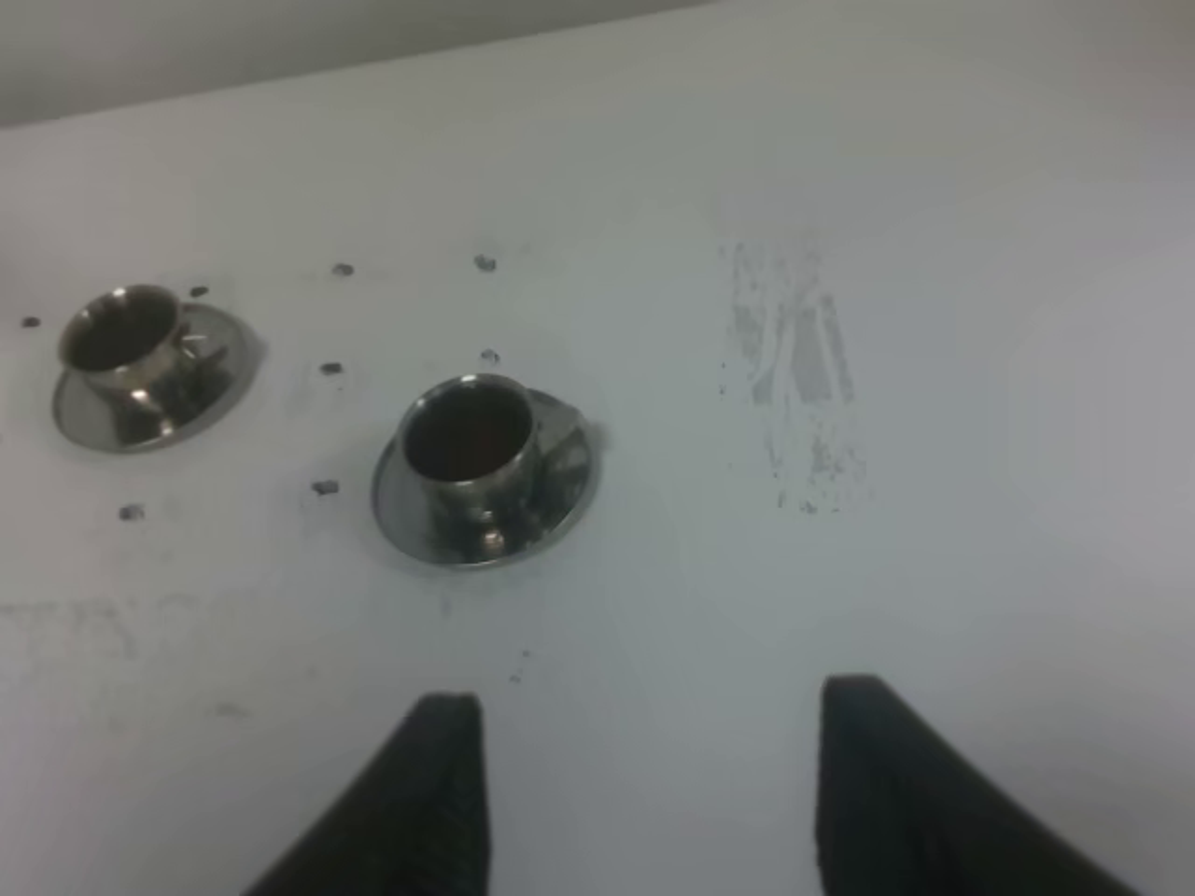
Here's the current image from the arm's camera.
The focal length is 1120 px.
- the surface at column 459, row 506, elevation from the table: 2.4cm.
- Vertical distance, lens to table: 36.2cm.
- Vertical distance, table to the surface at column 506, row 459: 2.8cm.
